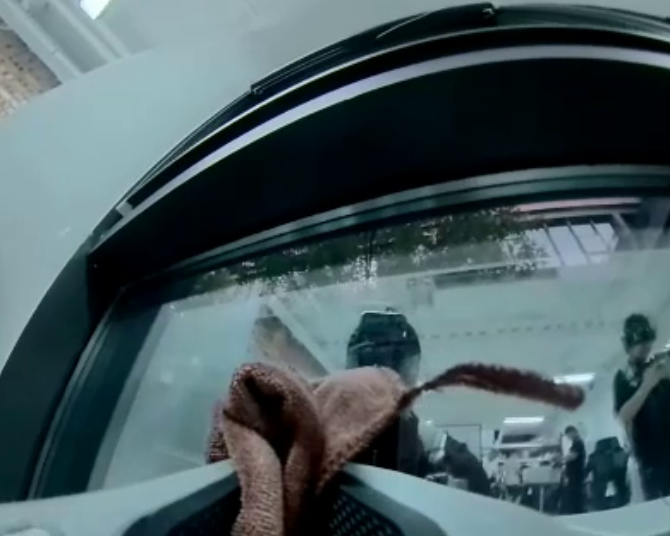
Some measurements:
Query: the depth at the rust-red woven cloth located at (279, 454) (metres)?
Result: I'd estimate 0.072 metres.
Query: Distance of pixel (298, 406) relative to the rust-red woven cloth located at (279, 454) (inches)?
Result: Around 0.8 inches.
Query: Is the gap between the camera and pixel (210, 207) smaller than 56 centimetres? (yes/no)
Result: yes
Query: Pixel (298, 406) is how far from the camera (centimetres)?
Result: Depth: 7.8 centimetres.
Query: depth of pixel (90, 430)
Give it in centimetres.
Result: Somewhere near 23.3 centimetres.
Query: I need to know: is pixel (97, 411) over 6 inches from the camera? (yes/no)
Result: yes
